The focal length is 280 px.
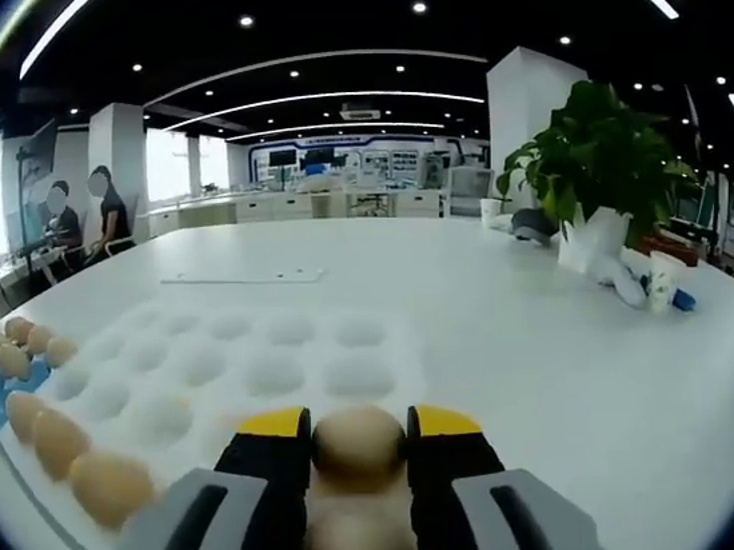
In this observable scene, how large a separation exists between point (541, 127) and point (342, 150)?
413.0 cm

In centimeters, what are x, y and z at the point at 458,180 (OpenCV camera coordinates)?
(94.5, -96.8, 269.0)

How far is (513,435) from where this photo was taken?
0.142m

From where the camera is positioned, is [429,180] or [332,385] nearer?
[332,385]

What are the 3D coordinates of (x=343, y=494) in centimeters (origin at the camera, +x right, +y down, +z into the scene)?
(-0.8, 8.2, 8.2)

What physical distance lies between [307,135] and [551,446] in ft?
20.744

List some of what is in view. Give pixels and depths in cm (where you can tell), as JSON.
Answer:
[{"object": "potted plant", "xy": [599, 174]}, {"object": "white tray", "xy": [274, 367], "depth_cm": 16.6}, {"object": "brown egg", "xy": [356, 446], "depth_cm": 8.6}, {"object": "cup", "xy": [658, 283]}]

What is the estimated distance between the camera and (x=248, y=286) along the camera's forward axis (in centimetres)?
39.0

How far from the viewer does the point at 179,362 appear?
6.38 inches

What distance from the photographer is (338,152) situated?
5.585m

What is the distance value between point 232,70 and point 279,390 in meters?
4.758

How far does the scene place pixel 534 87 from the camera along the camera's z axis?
2255 mm

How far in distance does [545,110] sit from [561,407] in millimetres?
3492

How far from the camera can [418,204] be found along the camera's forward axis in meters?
2.585

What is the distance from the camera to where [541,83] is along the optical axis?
2.219 metres

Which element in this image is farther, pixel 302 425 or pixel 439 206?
pixel 439 206

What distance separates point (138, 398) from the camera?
0.395 ft

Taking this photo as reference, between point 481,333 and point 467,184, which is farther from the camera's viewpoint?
point 467,184
